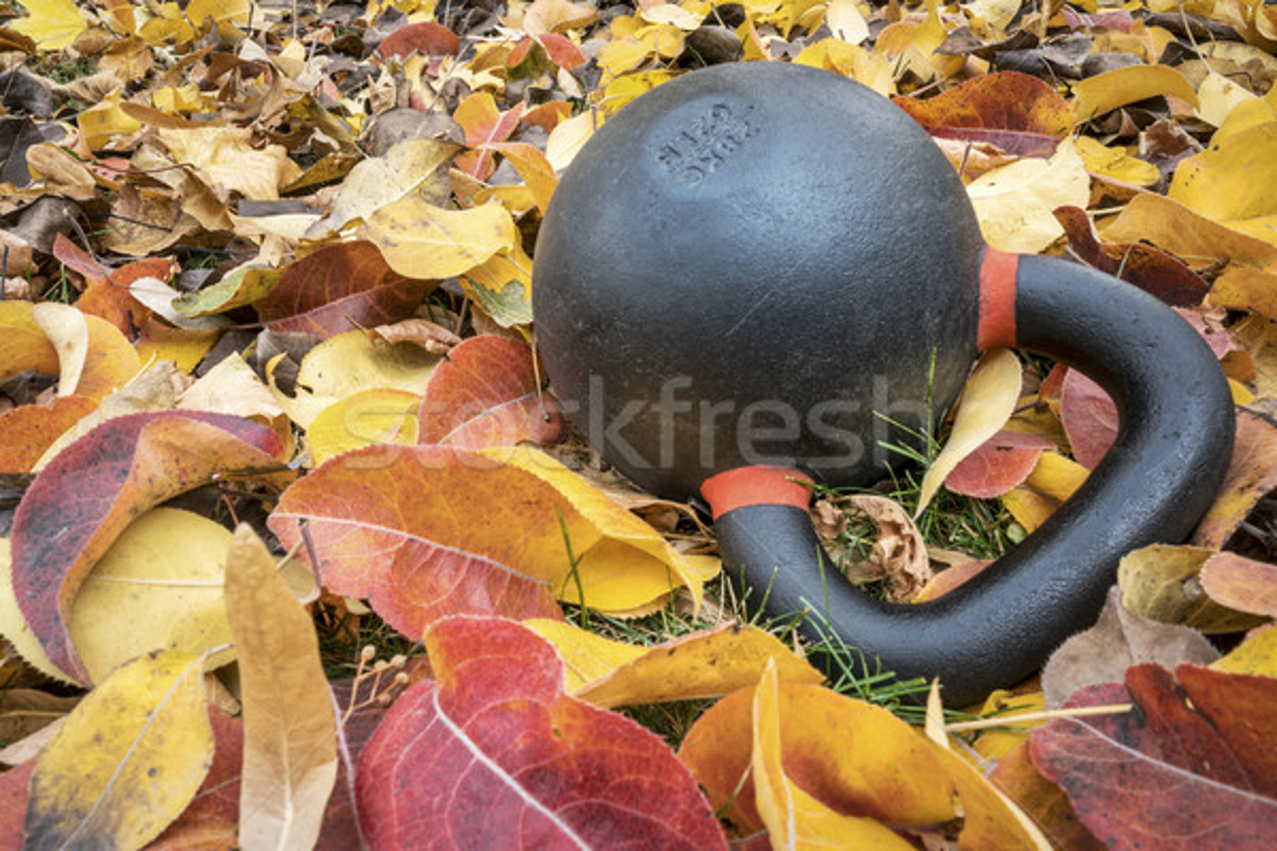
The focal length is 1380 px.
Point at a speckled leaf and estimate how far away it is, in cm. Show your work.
Position in the image: (124, 758)
Endpoints: (43, 849), (201, 660)
Apparent span = √((201 - 43)² + (849 - 660)²) = 246 px
True span ≈ 6.8 cm
Depth = focal length × true span / apparent span = 1380 × 6.8 / 246 = 38.1 cm
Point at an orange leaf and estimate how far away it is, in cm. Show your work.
Position in the image: (488, 398)
Endpoints: (422, 396), (556, 401)
Apparent span = √((556 - 422)² + (401 - 396)²) = 134 px
True span ≈ 5.3 cm
Depth = focal length × true span / apparent span = 1380 × 5.3 / 134 = 54.6 cm
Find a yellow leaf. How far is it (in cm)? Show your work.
Position in the image: (671, 664)
Endpoints: (565, 662), (818, 671)
Apparent span = √((818 - 565)² + (671 - 662)²) = 253 px
True span ≈ 7.3 cm
Depth = focal length × true span / apparent span = 1380 × 7.3 / 253 = 39.8 cm
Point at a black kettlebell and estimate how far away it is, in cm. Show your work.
Position in the image: (846, 349)
Endpoints: (571, 171), (1171, 541)
Apparent span = √((1171 - 571)² + (541 - 171)²) = 705 px
True span ≈ 23.7 cm
Depth = focal length × true span / apparent span = 1380 × 23.7 / 705 = 46.4 cm
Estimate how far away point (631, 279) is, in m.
0.461
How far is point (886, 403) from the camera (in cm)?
47.6
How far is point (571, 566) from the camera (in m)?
0.471
